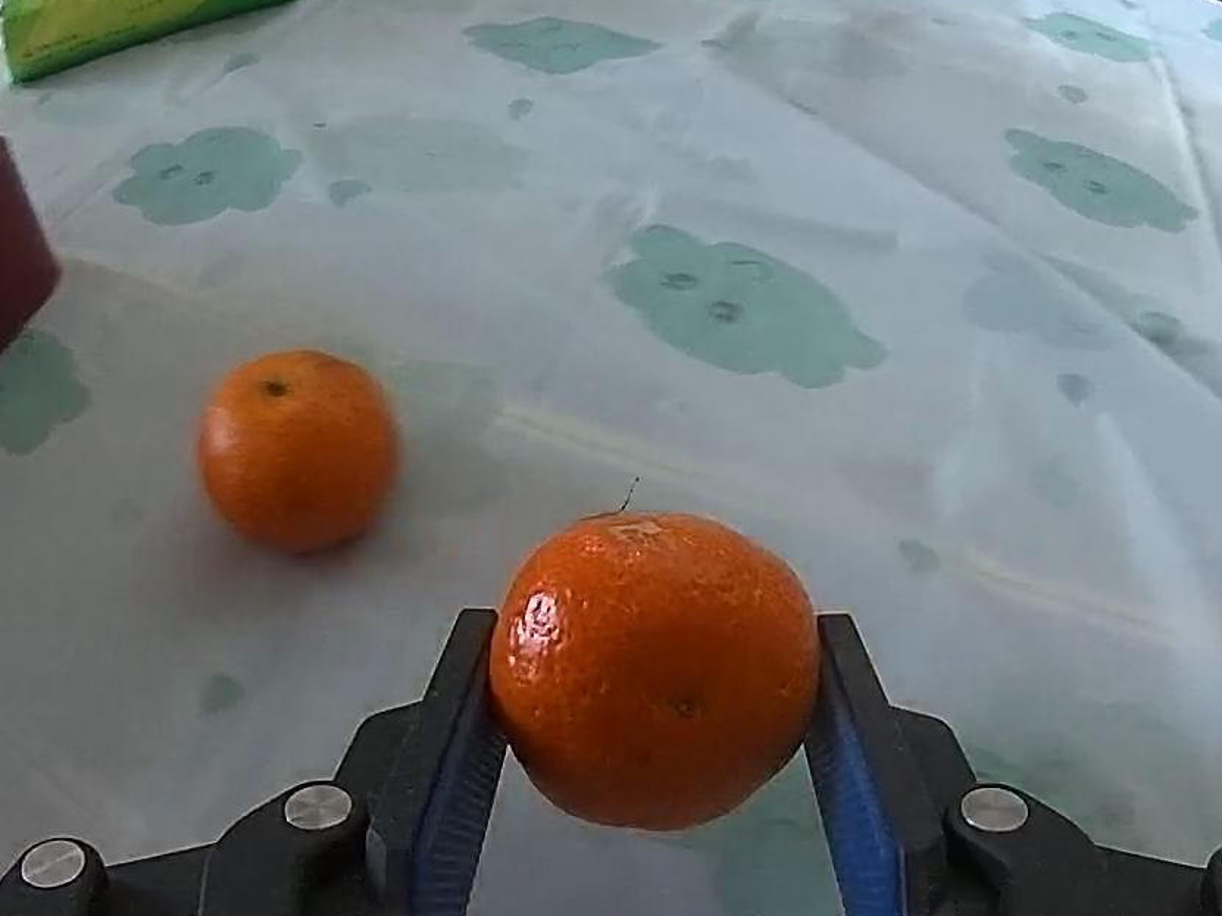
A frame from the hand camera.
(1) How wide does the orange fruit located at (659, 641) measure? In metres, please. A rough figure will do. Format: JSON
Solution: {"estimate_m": 0.04}
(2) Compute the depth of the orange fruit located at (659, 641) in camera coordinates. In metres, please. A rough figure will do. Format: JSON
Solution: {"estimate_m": 0.10}
